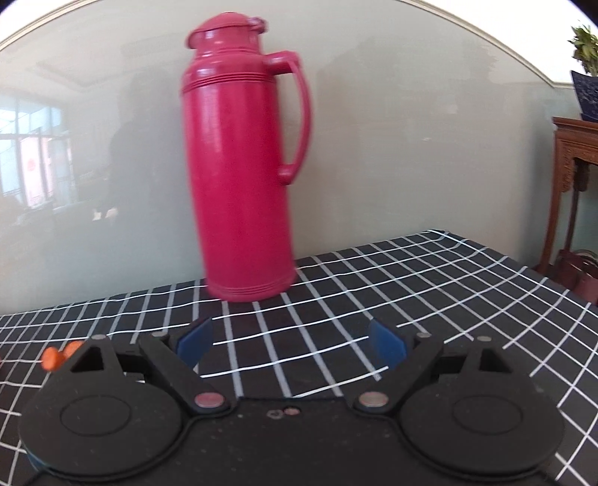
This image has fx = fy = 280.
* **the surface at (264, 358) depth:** 25.5 cm
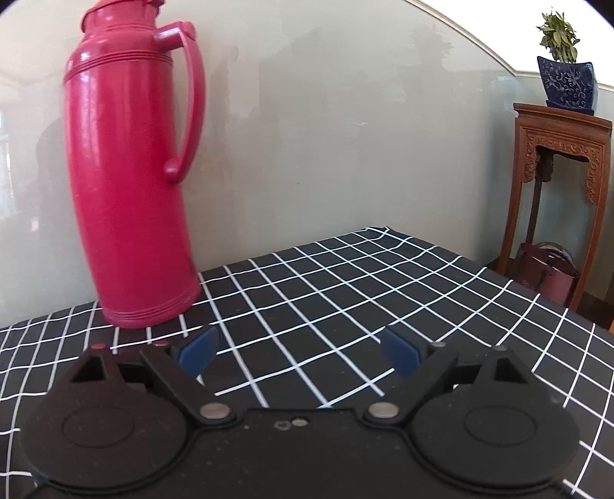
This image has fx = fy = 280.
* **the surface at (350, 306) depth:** 30.1 cm
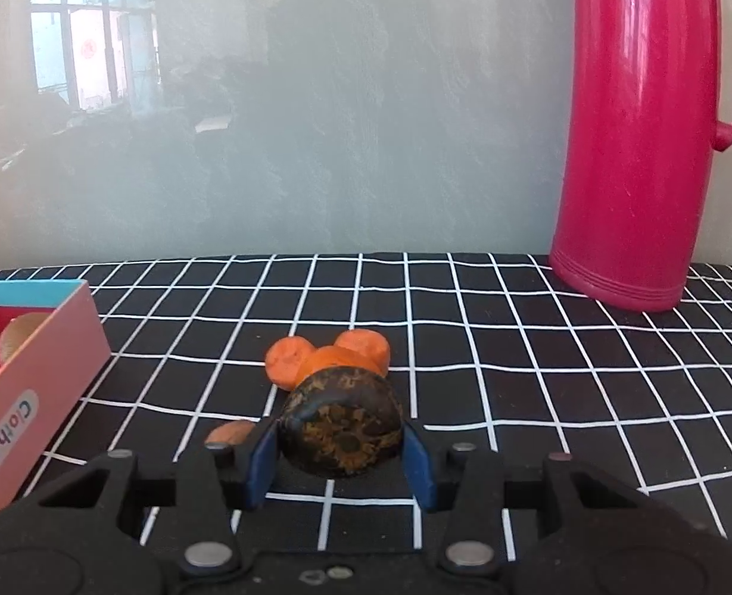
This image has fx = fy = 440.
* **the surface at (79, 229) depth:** 43.3 cm
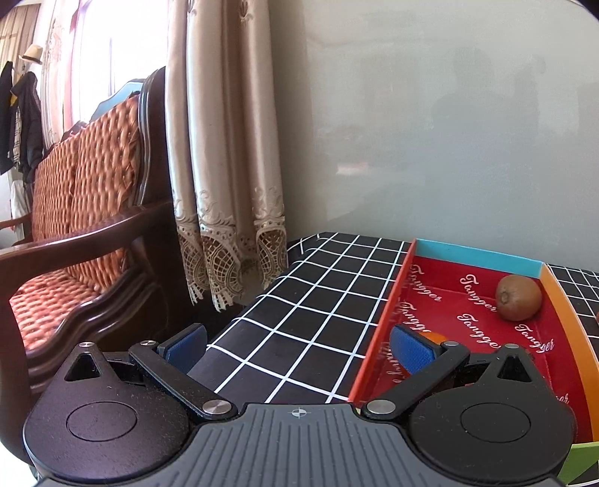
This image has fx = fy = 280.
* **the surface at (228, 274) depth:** 50.4 cm
